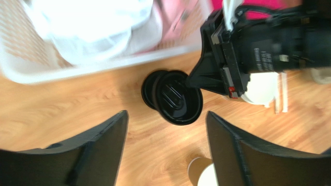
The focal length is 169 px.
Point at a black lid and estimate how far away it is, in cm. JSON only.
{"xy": [178, 97], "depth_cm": 28.6}
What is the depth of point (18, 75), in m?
0.23
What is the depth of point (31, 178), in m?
0.05
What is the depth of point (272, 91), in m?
0.34
